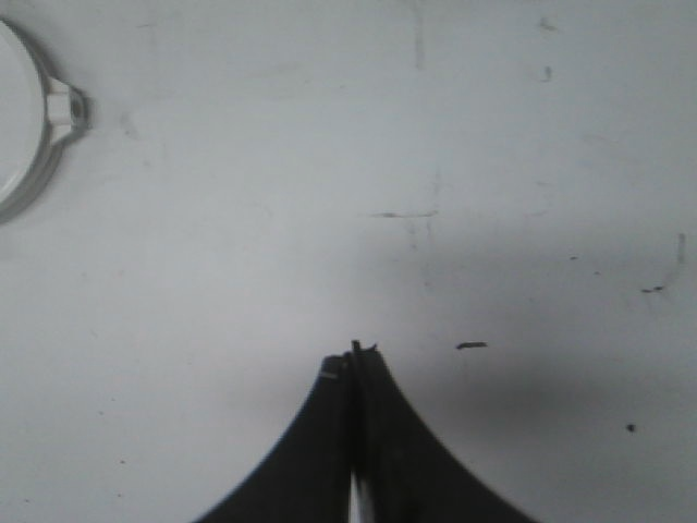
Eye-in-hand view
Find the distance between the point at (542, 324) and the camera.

around 11.1 inches

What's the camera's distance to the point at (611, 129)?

around 11.1 inches

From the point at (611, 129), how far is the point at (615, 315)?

around 3.8 inches

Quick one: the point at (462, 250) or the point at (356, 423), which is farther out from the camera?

the point at (462, 250)

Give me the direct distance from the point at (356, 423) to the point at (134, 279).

around 9.0 inches

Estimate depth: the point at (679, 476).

around 11.0 inches

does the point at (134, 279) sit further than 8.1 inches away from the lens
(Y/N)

Y

